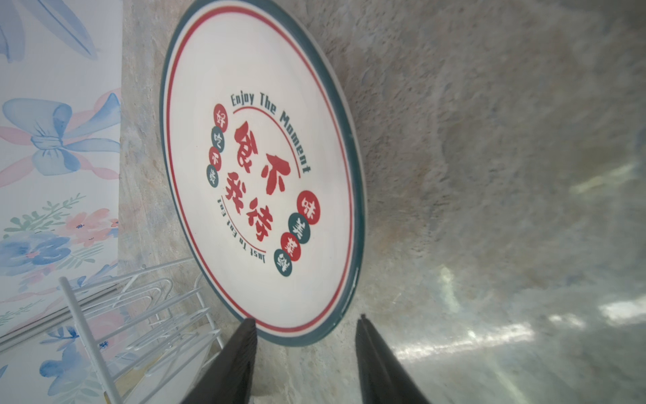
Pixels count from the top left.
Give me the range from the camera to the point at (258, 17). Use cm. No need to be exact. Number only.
11

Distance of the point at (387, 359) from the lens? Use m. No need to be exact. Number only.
0.07

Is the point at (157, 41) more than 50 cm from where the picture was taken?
no

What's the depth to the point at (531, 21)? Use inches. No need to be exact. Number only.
3

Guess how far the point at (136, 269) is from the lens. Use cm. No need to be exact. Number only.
52

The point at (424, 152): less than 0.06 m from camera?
no

